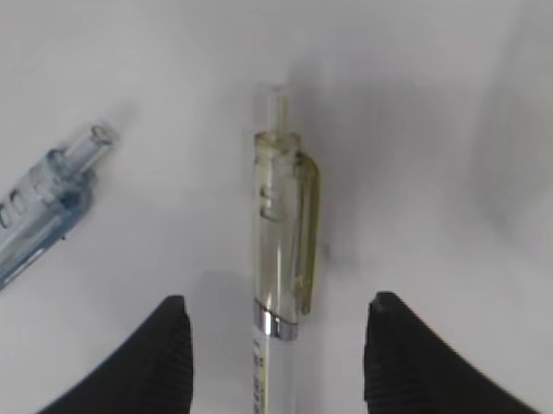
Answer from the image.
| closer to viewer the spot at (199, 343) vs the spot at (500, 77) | spot at (500, 77) |
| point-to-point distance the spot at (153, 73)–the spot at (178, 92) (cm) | 0.7 |
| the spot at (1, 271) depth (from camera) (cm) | 13.3 |
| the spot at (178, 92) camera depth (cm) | 12.4 |
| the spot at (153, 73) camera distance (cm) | 12.2 |
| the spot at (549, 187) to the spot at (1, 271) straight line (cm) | 13.6 |
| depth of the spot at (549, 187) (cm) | 13.3 |
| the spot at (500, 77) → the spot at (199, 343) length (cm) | 10.3 |
